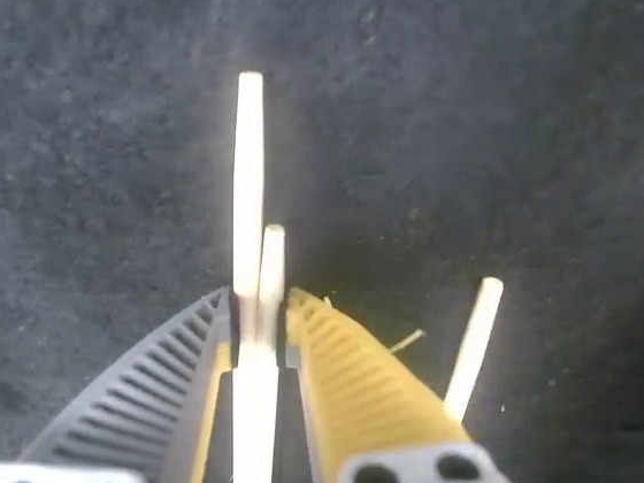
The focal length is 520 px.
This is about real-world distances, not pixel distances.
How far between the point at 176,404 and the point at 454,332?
0.071 meters

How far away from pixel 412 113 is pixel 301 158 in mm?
23

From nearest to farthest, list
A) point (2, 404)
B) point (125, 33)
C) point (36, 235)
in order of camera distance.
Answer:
point (125, 33)
point (36, 235)
point (2, 404)

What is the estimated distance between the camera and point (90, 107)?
9.9cm

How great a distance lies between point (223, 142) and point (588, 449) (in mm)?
135

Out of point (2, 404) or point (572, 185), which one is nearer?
point (572, 185)

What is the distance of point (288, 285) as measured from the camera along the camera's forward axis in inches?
4.72

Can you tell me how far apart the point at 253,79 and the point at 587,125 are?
0.064 meters

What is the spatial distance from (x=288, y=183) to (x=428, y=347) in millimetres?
57

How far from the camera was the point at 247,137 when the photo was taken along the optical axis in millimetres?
103

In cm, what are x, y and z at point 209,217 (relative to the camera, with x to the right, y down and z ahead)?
(-2.4, -0.5, 11.2)

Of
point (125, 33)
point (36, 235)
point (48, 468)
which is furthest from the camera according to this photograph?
point (36, 235)

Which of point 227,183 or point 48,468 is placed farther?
point 227,183

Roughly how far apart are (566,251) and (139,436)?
0.094 metres

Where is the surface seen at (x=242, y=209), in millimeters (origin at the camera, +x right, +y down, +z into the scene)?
(-17, -7, 111)

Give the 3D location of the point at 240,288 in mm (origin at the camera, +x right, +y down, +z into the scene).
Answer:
(-18, 11, 119)

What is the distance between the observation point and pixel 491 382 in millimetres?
139

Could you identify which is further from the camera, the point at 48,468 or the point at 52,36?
the point at 52,36

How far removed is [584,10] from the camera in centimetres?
9.2

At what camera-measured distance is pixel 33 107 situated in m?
0.099

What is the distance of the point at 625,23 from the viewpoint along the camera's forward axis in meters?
0.093

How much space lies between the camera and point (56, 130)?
0.334ft

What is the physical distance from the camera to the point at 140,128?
102mm
